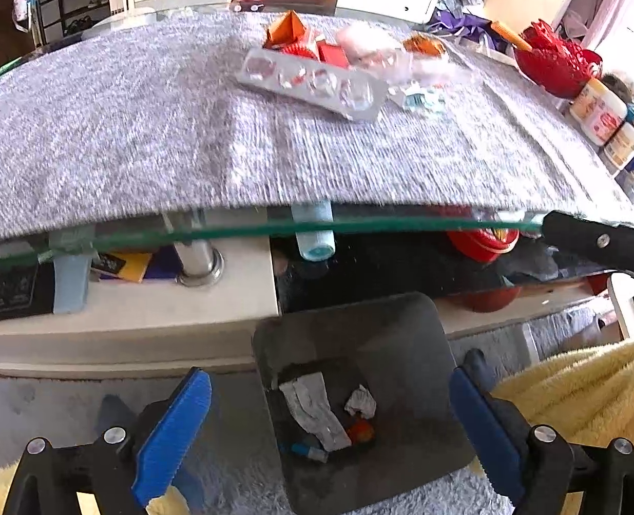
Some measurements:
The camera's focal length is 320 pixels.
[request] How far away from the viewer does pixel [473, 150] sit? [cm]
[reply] 22.6 centimetres
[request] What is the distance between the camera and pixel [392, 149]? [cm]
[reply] 20.4 centimetres
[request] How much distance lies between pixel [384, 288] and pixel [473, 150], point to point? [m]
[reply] 0.180 metres
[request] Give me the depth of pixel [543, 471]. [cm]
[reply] 4.6 centimetres
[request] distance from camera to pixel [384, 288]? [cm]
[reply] 34.6 centimetres
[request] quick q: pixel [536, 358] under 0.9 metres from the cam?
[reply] yes
